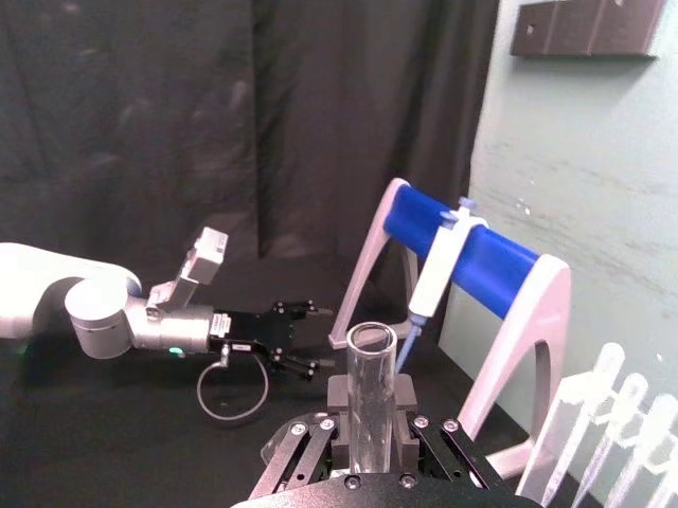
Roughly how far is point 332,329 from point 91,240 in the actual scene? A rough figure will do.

0.50 meters

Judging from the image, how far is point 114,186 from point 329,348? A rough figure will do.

0.50 meters

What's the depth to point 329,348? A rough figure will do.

0.67 meters

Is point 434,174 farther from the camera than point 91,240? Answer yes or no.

yes

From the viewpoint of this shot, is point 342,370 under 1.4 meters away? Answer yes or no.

yes

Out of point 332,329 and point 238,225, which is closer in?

point 332,329

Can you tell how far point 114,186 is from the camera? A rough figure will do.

0.78 meters

